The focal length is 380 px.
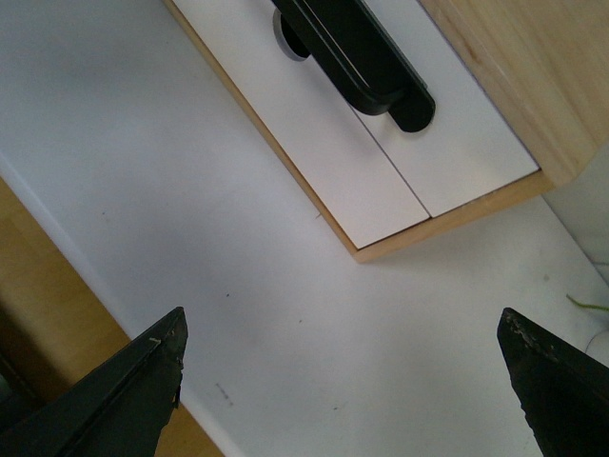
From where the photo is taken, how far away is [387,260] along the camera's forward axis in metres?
0.39

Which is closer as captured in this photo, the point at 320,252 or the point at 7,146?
the point at 7,146

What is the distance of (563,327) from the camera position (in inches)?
18.54

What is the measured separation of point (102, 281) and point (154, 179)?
9.2 centimetres

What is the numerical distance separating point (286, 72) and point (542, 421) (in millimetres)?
272

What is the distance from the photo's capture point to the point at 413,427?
350mm

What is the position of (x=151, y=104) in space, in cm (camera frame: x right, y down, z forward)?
(-13.5, -11.4, 33.2)

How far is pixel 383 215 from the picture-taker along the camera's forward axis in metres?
0.30

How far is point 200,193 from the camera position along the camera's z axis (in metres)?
0.33

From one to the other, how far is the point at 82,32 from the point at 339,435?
41.0cm

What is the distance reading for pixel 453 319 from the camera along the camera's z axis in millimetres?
405

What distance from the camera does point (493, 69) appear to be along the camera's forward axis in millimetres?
183

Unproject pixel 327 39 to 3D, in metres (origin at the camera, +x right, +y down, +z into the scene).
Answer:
(0.012, -0.104, 0.203)

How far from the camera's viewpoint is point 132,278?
0.943 feet

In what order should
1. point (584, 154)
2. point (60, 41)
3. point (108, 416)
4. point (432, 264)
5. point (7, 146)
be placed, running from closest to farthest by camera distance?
point (108, 416)
point (584, 154)
point (7, 146)
point (60, 41)
point (432, 264)

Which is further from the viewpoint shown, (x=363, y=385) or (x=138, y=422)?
(x=363, y=385)

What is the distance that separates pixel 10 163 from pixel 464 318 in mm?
437
